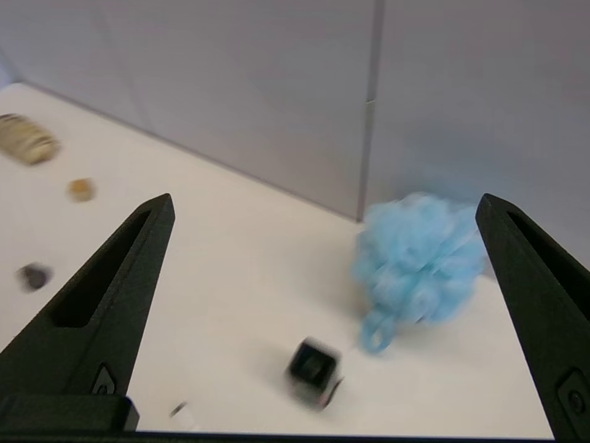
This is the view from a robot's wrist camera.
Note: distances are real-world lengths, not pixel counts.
Query: Judging from the image, how far is pixel column 549, row 307 from pixel column 183, row 400?
Result: Approximately 45.0 centimetres
Query: From where this photo was taken, how far away is pixel column 15, row 69?
Result: Approximately 79.2 centimetres
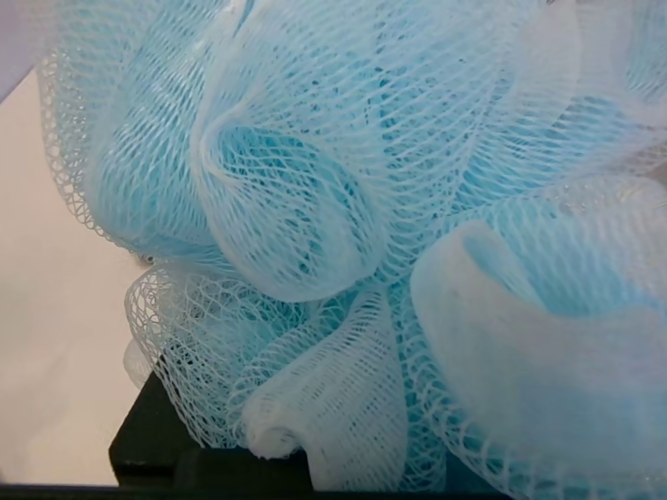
Query: Judging from the image, how far is pixel column 23, row 372 from pixel column 85, row 408?
Result: Approximately 9.5 centimetres
Query: From where this photo was taken, how far away is pixel column 71, row 394?
Result: Approximately 44.1 centimetres
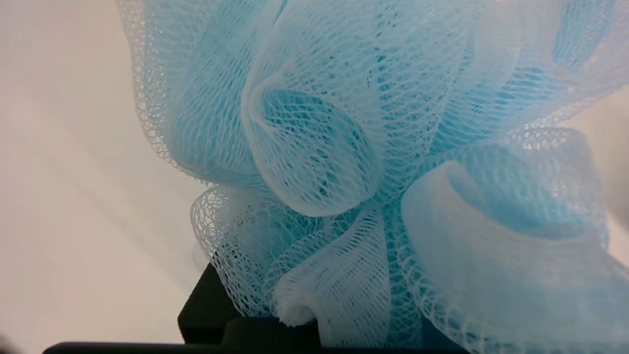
Query: Judging from the image, how far is pixel column 19, row 225 from pixel column 147, row 230?
Result: Approximately 7.9 centimetres
Query: From where this photo was taken, how far away is pixel column 60, row 267?
Result: Approximately 19.7 centimetres
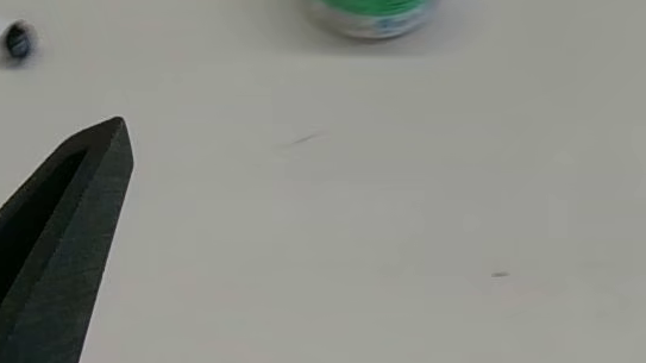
Query: Judging from the image, how far is pixel column 546, row 133 from pixel column 211, row 356?
Result: Approximately 15.8 centimetres
Query: From where this photo was taken, how far away is pixel column 546, row 133?
Result: Approximately 31.0 centimetres
